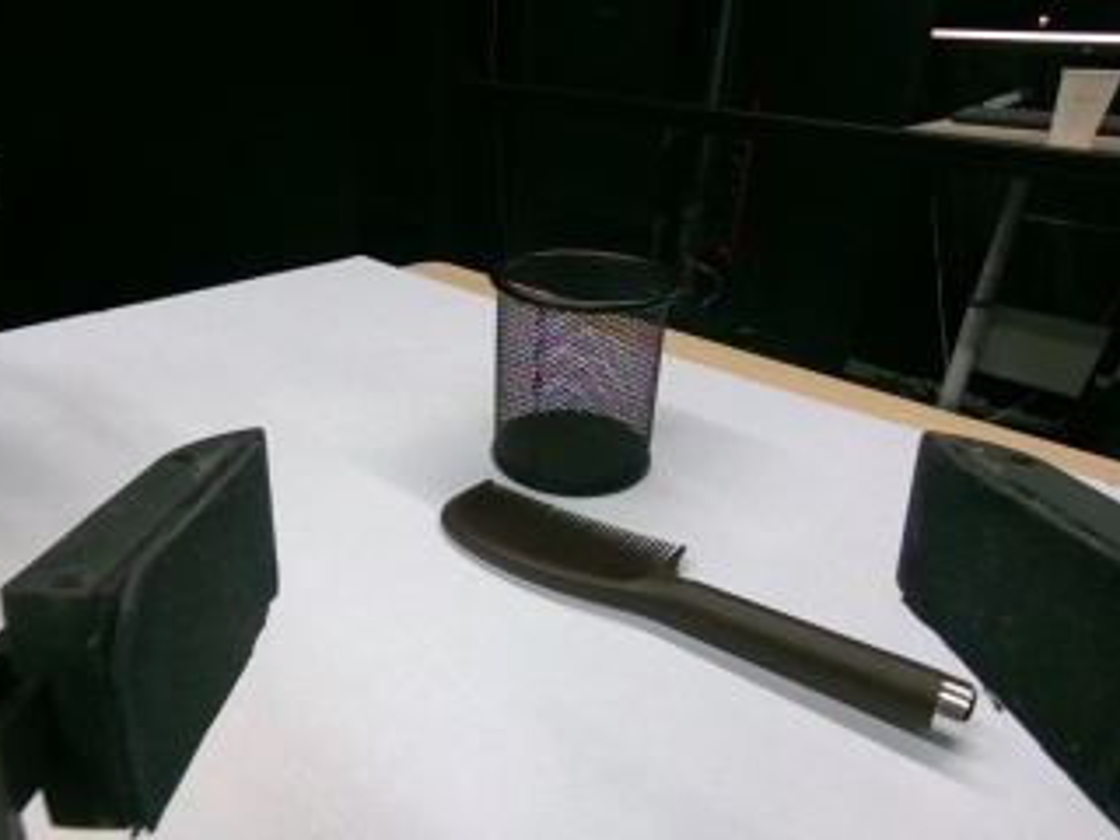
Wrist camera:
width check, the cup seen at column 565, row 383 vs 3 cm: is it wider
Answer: Yep
